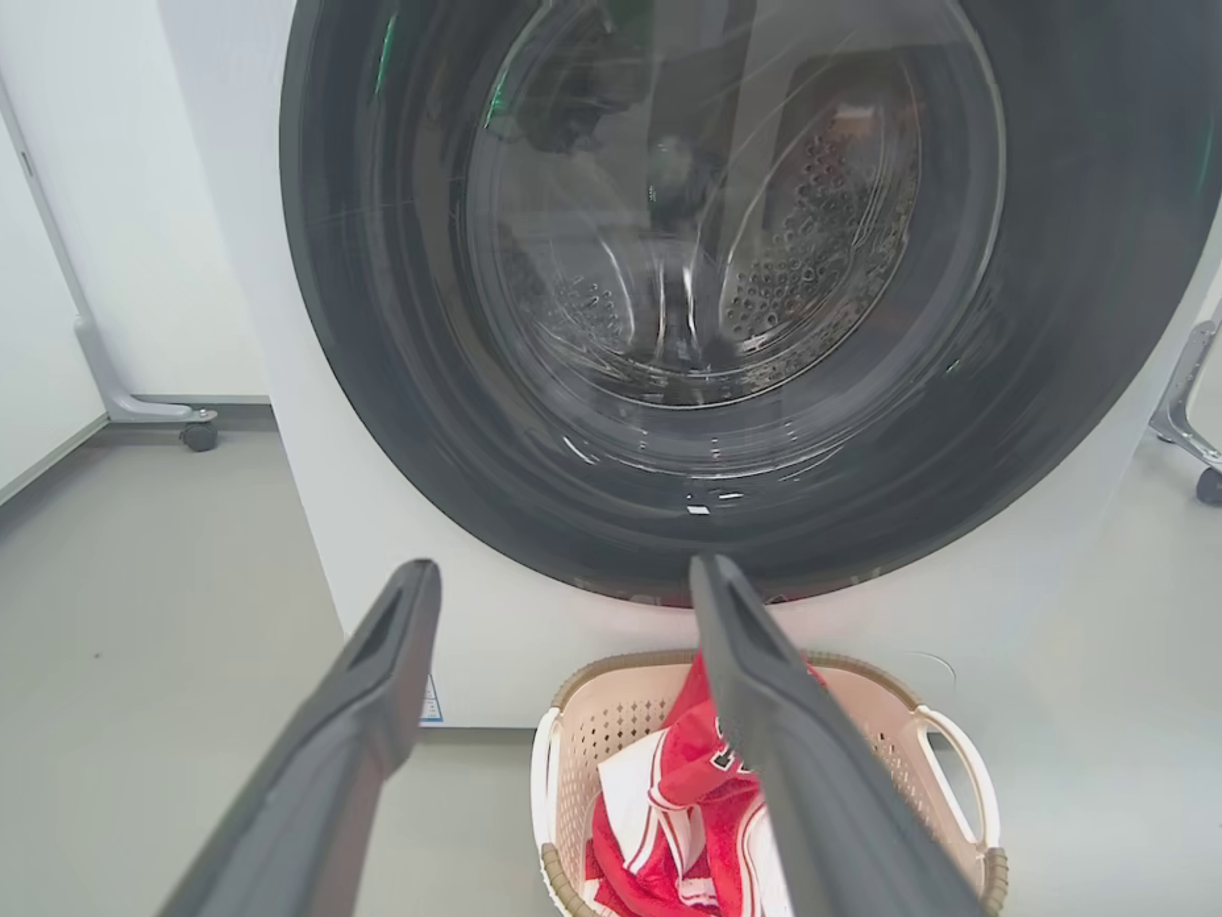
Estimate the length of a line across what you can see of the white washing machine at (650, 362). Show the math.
True size: about 55.8 cm
Edges: (265, 362), (1171, 362)
Size in pixels = 1171 - 265 = 906 px
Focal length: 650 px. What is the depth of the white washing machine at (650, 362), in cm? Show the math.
Distance = focal length * true size / size in pixels = 650 * 55.8 / 906 = 40.0 cm
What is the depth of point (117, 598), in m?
0.787
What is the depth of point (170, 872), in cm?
50.0
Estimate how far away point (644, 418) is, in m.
0.463
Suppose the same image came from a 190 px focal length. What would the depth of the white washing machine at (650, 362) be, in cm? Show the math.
Distance = focal length * true size / size in pixels = 190 * 55.8 / 906 = 11.7 cm
